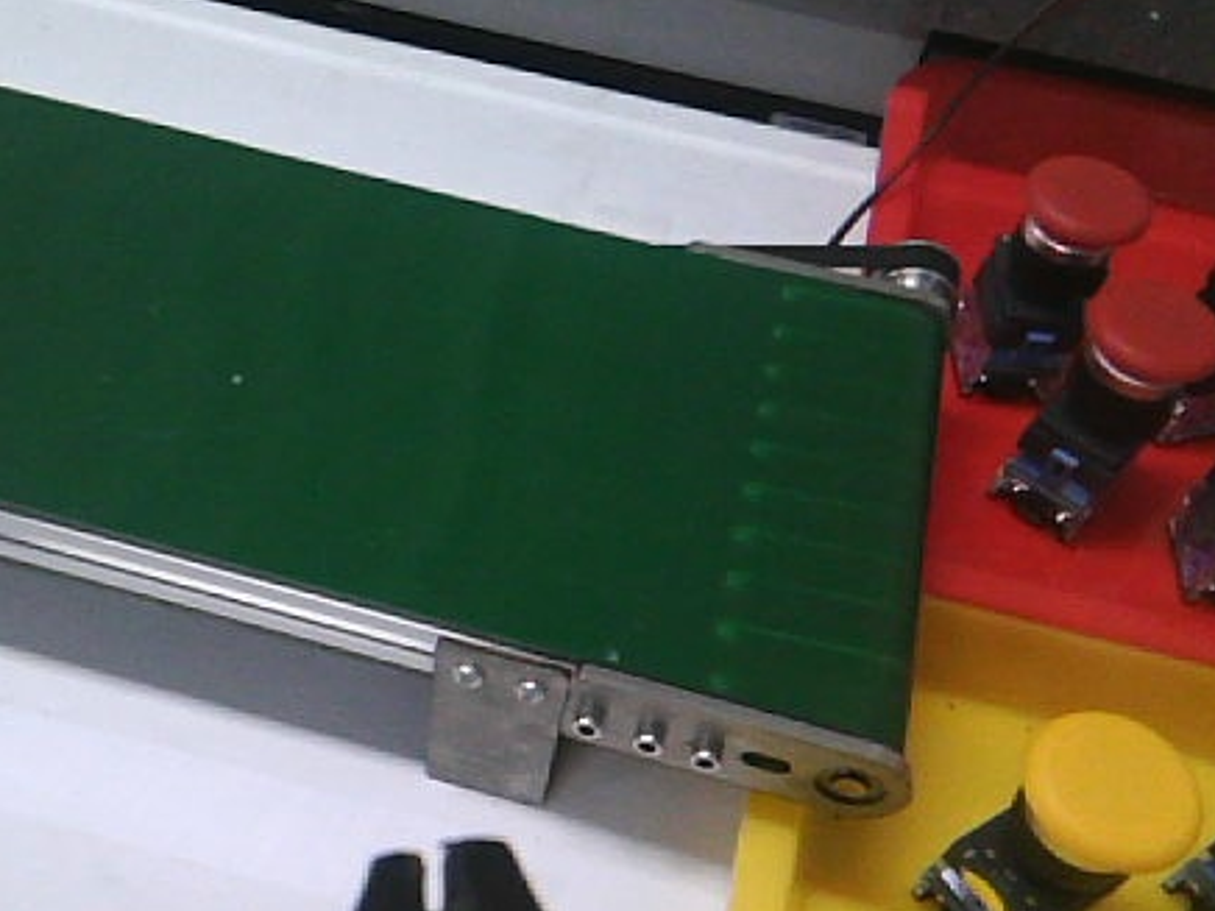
To check whether a tray fits between them, you run a ruler from the red button at 1090,207 toward the green conveyor belt at 553,438. Which way in the picture does it point, left or right?
=> left
Turn this picture upside down. Is the red button at 1090,207 then on the left or right of the green conveyor belt at 553,438?
=> left
With col = 1 - int(2 * x / width), which index would the yellow button at 1110,792 get, column 0 or column 1?
=> column 0
